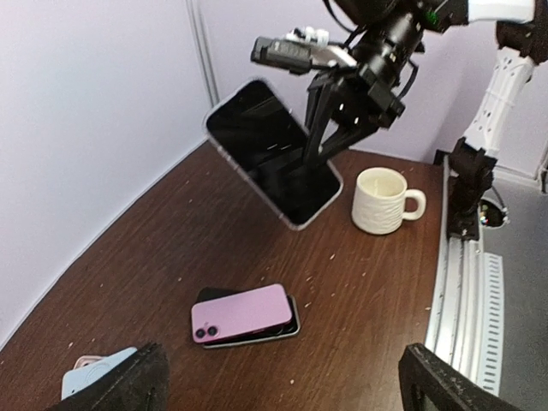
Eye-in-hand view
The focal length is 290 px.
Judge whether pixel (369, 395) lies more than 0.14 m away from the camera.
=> Yep
